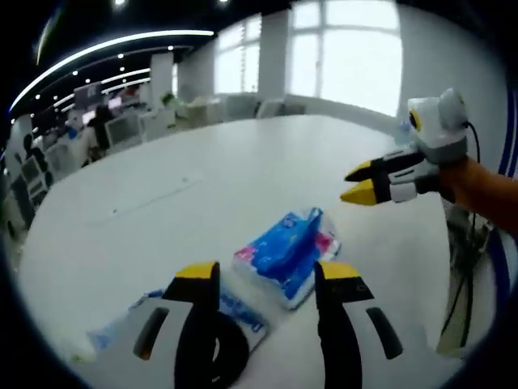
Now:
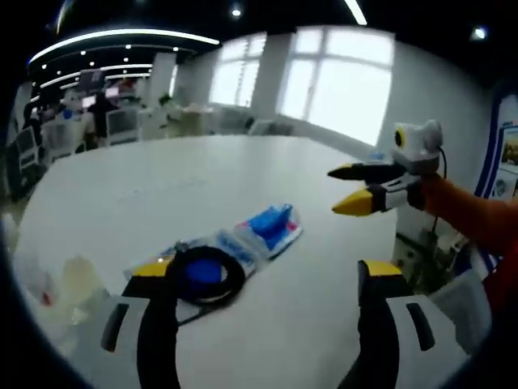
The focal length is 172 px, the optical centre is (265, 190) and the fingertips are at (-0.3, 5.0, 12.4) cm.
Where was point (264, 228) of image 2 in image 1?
[278, 262]
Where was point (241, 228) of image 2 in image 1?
[244, 262]
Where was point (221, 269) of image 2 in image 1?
[215, 343]
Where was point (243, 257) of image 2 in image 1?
[246, 319]
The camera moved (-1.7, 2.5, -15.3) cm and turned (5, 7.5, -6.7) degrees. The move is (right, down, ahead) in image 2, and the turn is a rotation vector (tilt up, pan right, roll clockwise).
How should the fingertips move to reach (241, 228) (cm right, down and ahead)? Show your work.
Match in image 1: (244, 262)
Lens distortion: small
Without the rotation = (244, 262) rotated by (-5, -7.5, 6.7) degrees = (209, 278)
Parallax in y = 278 - 228 = 50 px
Pixels from centre = 278 - 190 = 88 px
Depth = (focal length * move down - pixels from centre * move ahead) / parallax = (172 * 2.5 - 88 * (-15.3)) / 50 = (430 - (-1346.4)) / 50 = 1776.4 / 50 = 35.5 cm
Right of the camera: about -5.1 cm
Down from the camera: about 8.0 cm
From the fingertips = (right, down, depth) - fingertips = (-5.1, 8.0, 35.5) - (-0.3, 5.0, 12.4) = (-4.8, 3.0, 23.1) cm
Between the fingers? no
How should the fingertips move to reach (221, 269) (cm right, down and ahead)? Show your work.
Match in image 1: (215, 343)
Lens distortion: too large to triangulate
Depth: about 25.3 cm
Right of the camera: about -7.2 cm
Down from the camera: about 12.9 cm
From the fingertips = (right, down, depth) - fingertips = (-7.2, 12.9, 25.3) - (-0.3, 5.0, 12.4) = (-6.9, 7.9, 12.9) cm
Between the fingers? no
